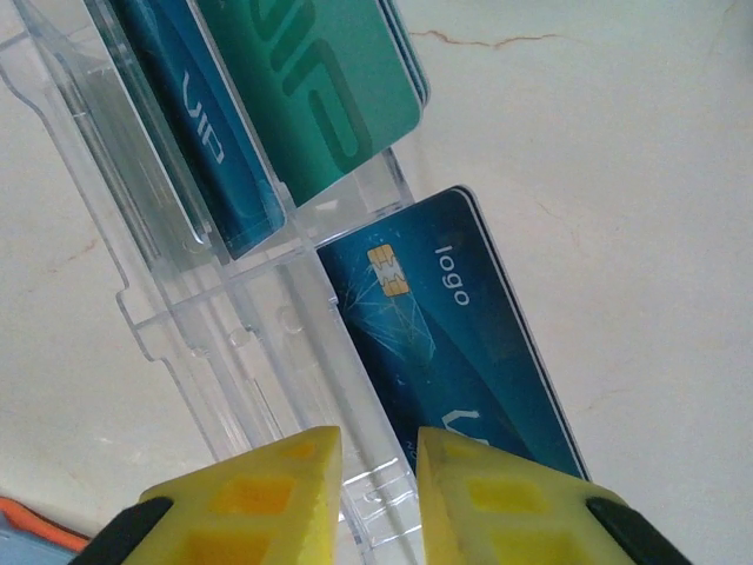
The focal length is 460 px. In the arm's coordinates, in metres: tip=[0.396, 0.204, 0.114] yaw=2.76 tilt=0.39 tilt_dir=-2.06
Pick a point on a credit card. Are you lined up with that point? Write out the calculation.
Credit card: at (432, 314)
Going straight down, the gripper lands at: (376, 406)
Offset right in the image ~ 0.011 m
Offset up in the image ~ 0.027 m
Image right, in the arm's axes = (cos(yaw), sin(yaw)) = (cos(2.76), sin(2.76)) = (-0.928, 0.372)
Image up, in the arm's axes = (-sin(yaw), cos(yaw)) = (-0.372, -0.928)
Move = offset right * image right + offset up * image up = 0.011 * (-0.928, 0.372) + 0.027 * (-0.372, -0.928) = (-0.020, -0.021) m
Target = tip + move = (0.396, 0.204) + (-0.020, -0.021) = (0.376, 0.183) m
Length of the move = sqrt((-0.020)**2 + (-0.021)**2) = 0.029 m
Lined up (within 0.02 m)? 0.029 >= 0.02, so no
